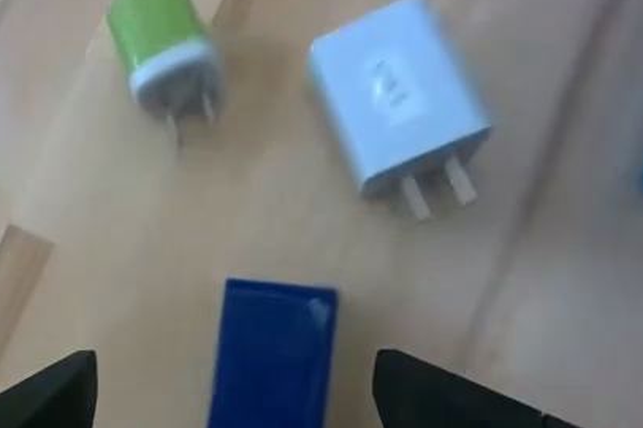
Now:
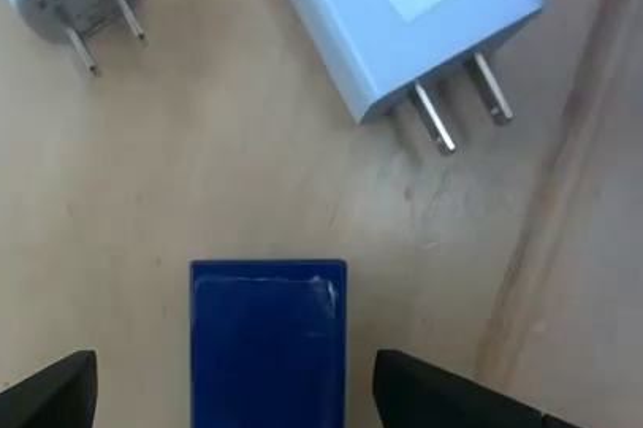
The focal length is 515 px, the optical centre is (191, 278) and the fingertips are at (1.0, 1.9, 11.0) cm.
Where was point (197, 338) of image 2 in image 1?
[223, 336]
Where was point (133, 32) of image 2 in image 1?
[209, 120]
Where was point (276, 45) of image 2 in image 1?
[310, 136]
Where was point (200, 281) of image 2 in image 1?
[230, 293]
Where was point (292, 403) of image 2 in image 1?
[286, 391]
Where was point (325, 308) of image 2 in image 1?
[318, 322]
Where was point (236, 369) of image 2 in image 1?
[248, 360]
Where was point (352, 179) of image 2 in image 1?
[356, 235]
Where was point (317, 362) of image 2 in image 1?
[308, 362]
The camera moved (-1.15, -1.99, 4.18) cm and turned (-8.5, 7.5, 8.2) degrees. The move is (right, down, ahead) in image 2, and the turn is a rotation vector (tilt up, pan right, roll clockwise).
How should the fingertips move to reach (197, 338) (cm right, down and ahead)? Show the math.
Match in image 1: (223, 336)
Lens distortion: small
With the camera's turn undone = (223, 336) rotated by (8.5, -7.5, -8.2) degrees = (158, 259)
Shift in y = 259 − 338 = -79 px
Pixels from centre = 259 − 278 = -19 px
Depth = (focal length × move down − pixels from centre × move ahead) ÷ shift = (515 × (-1.99) − (-19) × 4.18) ÷ (-79) = (-1024.85 − (-79.42)) ÷ (-79) = -945.43 ÷ (-79) = 12.0 cm
Right of the camera = (x − centre x) × depth ÷ focal length = (197 − 191) × 12.0 ÷ 515 = 0.1 cm
Down from the camera = (y − centre y) × depth ÷ focal length = (338 − 278) × 12.0 ÷ 515 = 1.4 cm
Offset = (right, down, depth) − fingertips = (0.1, 1.4, 12.0) − (1.0, 1.9, 11.0) = (-0.9, -0.5, 1.0) cm
Would the fingertips close on that exact spot? maybe
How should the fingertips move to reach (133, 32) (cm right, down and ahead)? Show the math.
Match in image 1: (209, 120)
Lens distortion: small
With the camera's turn undone = (209, 120) rotated by (8.5, -7.5, -8.2) degrees = (111, 34)
Shift in x = 111 − 133 = -22 px
Pixels from centre = 111 − 191 = -80 px
Depth = (focal length × move right − pixels from centre × move ahead) ÷ shift = (515 × (-1.15) − (-80) × 4.18) ÷ (-22) = (-592.25 − (-334.4)) ÷ (-22) = -257.85 ÷ (-22) = 11.7 cm
Right of the camera = (x − centre x) × depth ÷ focal length = (133 − 191) × 11.7 ÷ 515 = -1.3 cm
Down from the camera = (y − centre y) × depth ÷ focal length = (32 − 278) × 11.7 ÷ 515 = -5.6 cm
Offset = (right, down, depth) − fingertips = (-1.3, -5.6, 11.7) − (1.0, 1.9, 11.0) = (-2.3, -7.5, 0.7) cm
Would the fingertips close on that exact spot? no
